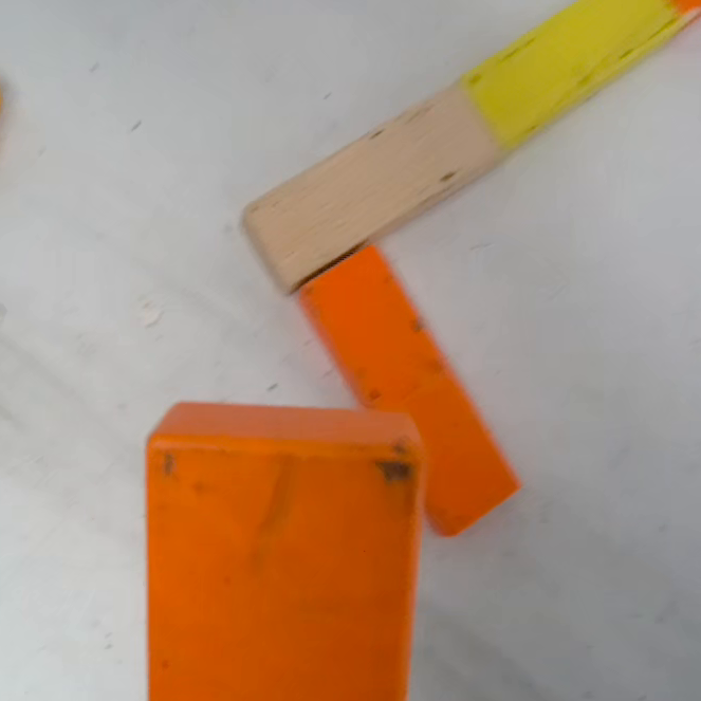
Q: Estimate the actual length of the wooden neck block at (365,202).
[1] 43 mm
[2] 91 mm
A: [2] 91 mm
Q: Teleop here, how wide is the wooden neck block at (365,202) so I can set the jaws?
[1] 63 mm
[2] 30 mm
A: [2] 30 mm
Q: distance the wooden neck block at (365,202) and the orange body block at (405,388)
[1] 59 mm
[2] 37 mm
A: [1] 59 mm
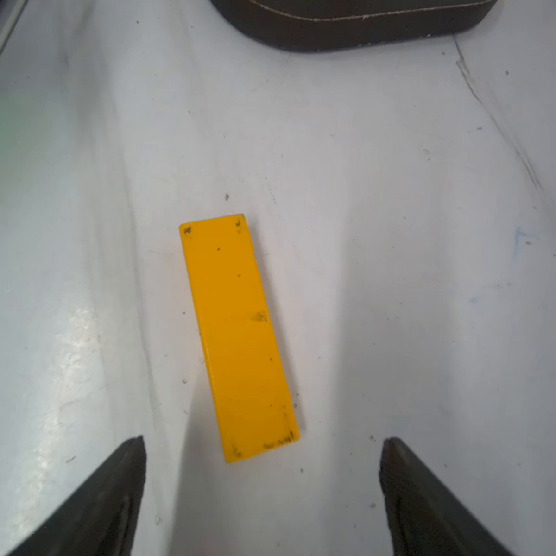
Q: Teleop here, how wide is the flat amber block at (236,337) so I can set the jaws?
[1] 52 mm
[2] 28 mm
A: [2] 28 mm
